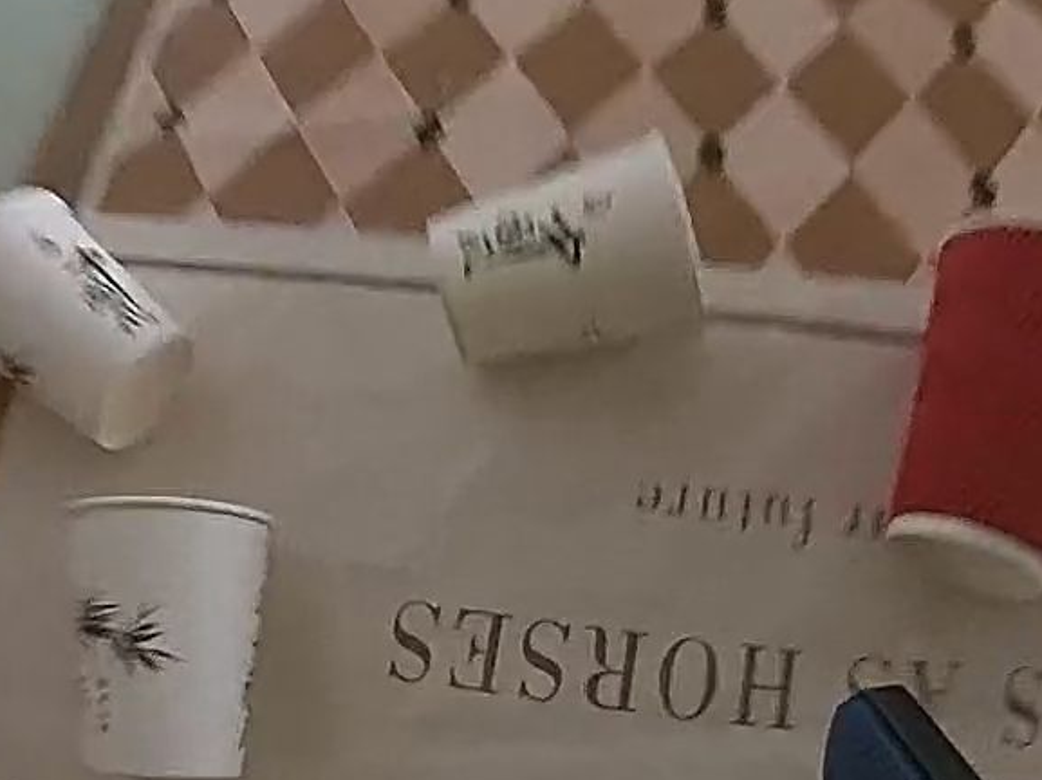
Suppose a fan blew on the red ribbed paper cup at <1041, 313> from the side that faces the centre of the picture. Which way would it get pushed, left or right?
right
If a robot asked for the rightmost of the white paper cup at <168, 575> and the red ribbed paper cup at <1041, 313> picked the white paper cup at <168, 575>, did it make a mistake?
yes
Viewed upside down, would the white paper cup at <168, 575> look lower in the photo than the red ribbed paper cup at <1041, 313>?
no
